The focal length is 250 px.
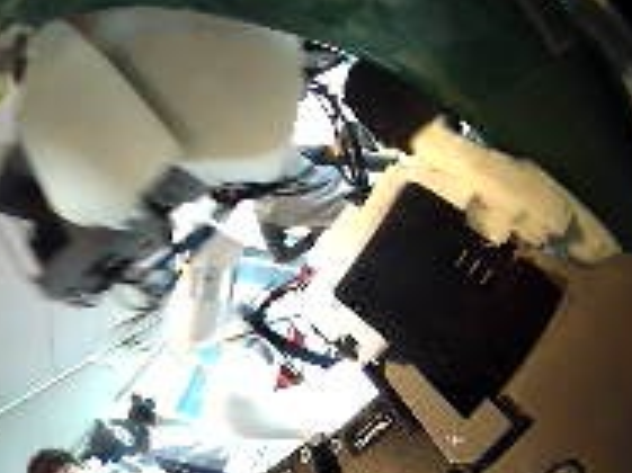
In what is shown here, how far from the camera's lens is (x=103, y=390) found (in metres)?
1.76

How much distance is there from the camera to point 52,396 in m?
1.10

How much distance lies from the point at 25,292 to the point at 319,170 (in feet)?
6.84

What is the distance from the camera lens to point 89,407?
154.5 cm

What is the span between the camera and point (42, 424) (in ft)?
3.03

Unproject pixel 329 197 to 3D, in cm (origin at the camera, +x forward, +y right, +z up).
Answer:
(130.6, 7.1, 19.3)

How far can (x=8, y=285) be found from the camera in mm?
818

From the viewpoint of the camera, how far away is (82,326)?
5.011 feet

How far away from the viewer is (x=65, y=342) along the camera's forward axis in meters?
1.31

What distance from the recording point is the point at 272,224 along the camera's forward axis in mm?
1461

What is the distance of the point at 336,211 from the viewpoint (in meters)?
1.33

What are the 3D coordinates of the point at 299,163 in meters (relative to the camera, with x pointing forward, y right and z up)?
(1.306, -0.074, 0.369)

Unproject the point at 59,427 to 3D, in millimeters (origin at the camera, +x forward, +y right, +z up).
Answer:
(1101, -2246, -1747)
